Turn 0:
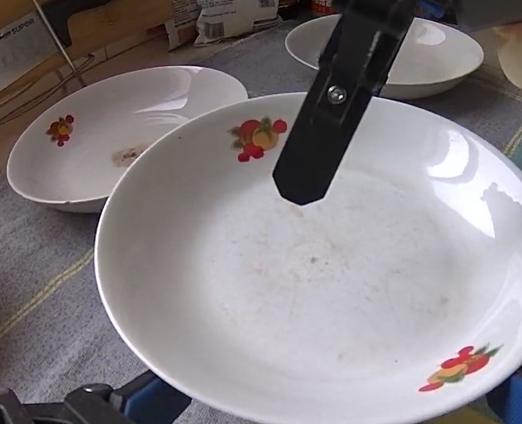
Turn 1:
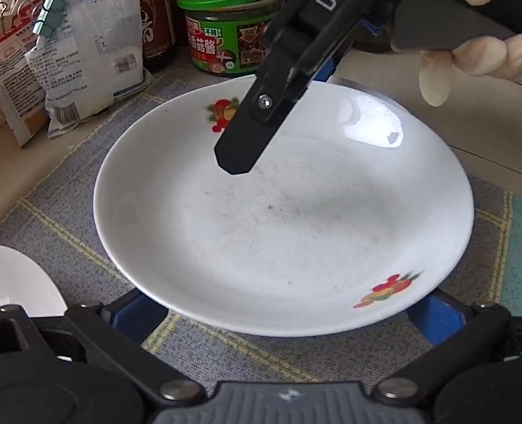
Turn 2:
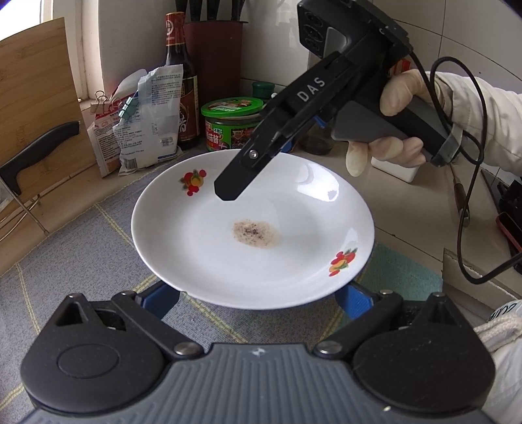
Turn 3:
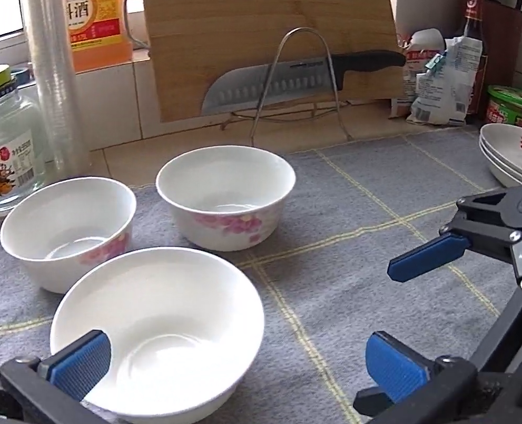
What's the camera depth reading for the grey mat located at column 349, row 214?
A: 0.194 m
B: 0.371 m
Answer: B
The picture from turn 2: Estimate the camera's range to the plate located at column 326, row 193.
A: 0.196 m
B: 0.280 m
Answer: A
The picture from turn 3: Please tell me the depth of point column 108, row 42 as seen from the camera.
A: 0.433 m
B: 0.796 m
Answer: A
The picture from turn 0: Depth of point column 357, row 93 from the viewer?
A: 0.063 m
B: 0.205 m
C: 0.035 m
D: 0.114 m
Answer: D
